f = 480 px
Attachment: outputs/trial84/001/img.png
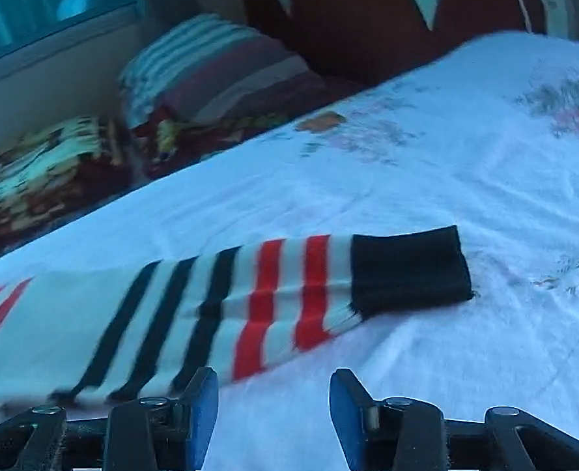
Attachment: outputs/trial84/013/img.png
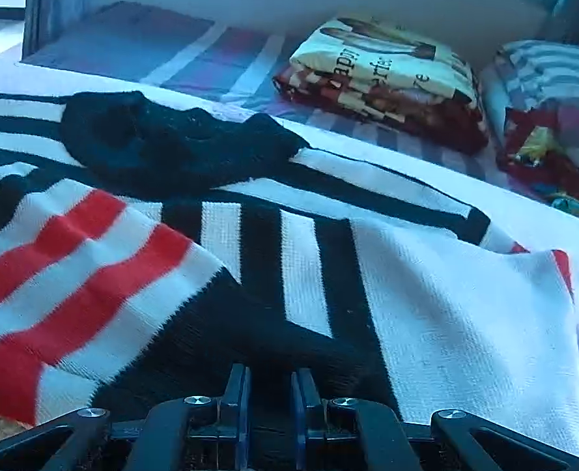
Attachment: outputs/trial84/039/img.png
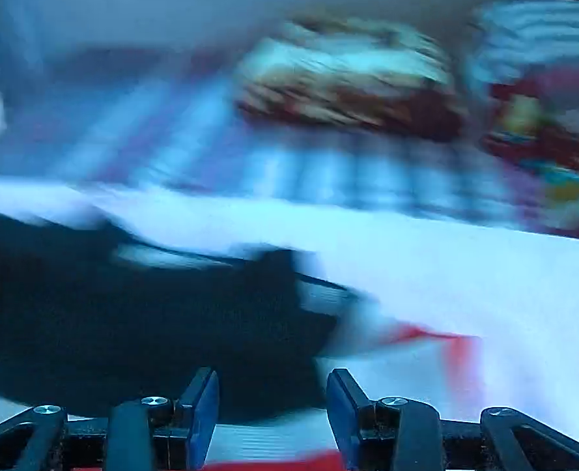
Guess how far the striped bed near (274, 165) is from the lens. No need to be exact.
89 cm

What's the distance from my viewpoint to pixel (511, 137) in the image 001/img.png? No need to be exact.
45 cm

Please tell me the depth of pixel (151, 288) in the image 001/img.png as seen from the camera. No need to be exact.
37 cm

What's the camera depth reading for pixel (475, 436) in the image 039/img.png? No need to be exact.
8 cm

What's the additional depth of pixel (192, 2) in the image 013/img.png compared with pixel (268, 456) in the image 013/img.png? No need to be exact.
144 cm

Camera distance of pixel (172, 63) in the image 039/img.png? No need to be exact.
139 cm

